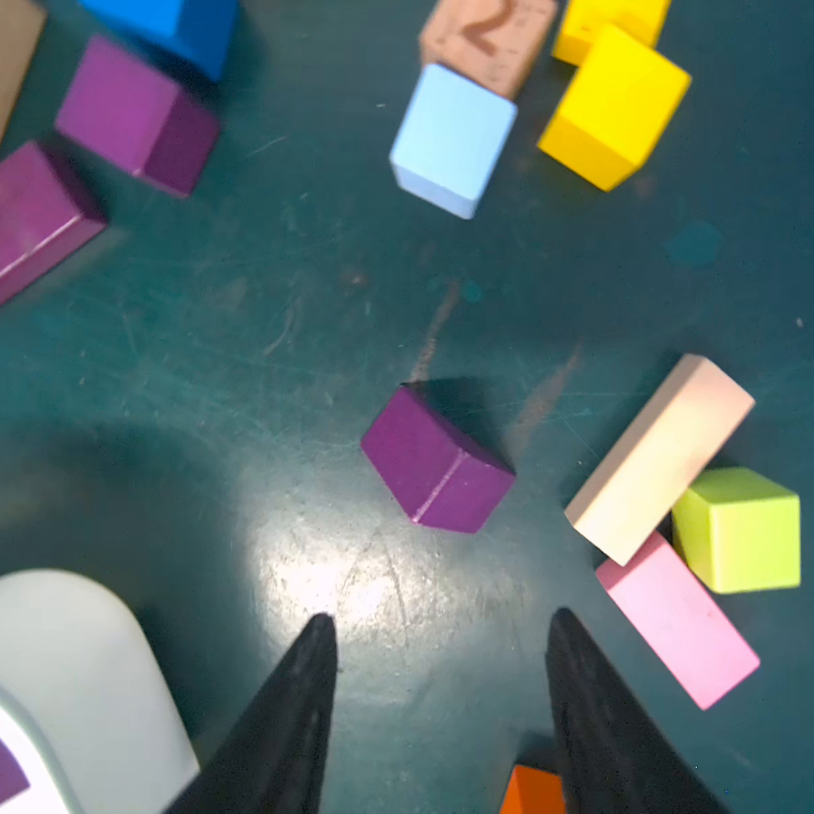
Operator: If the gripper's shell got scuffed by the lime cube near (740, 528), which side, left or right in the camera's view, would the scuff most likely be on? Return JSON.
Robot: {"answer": "right"}
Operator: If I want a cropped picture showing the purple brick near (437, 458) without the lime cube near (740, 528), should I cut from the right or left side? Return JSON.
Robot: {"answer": "right"}
